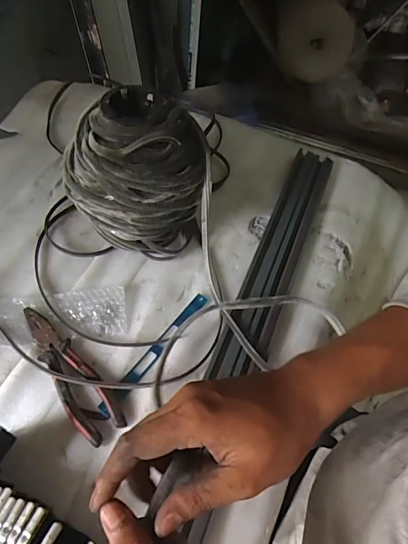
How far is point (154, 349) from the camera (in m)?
0.526
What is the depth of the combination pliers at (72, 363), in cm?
51.1
